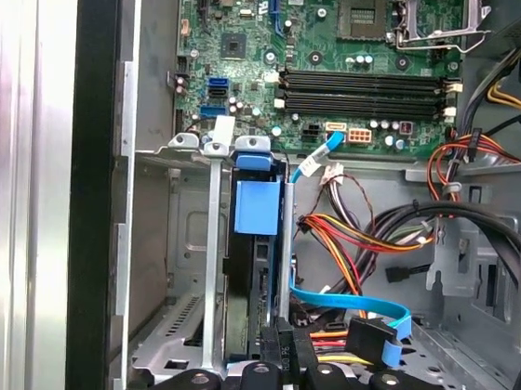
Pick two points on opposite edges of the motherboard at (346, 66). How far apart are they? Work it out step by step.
Physical size ≈ 24.6 cm
Endpoints: (177, 66), (460, 66)
Size in pixels = 460 - 177 = 283 px
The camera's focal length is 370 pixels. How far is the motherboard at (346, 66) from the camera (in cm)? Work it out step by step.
Distance = focal length × physical size / size in pixels = 370 × 24.6 / 283 = 32.2 cm
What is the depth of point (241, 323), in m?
0.19
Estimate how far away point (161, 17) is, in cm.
28.3
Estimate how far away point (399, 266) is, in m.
0.34
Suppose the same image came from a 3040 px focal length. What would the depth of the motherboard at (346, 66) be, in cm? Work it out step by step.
Distance = focal length × physical size / size in pixels = 3040 × 24.6 / 283 = 264.3 cm
